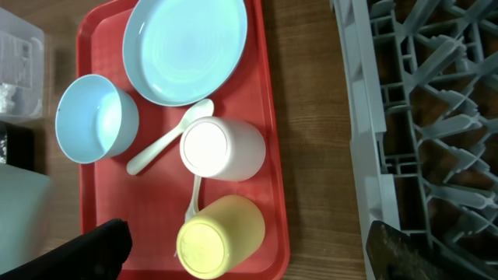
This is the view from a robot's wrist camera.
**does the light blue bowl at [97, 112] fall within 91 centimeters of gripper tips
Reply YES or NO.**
YES

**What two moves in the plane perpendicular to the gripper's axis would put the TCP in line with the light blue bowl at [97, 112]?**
left 22.7 centimeters; down 4.9 centimeters

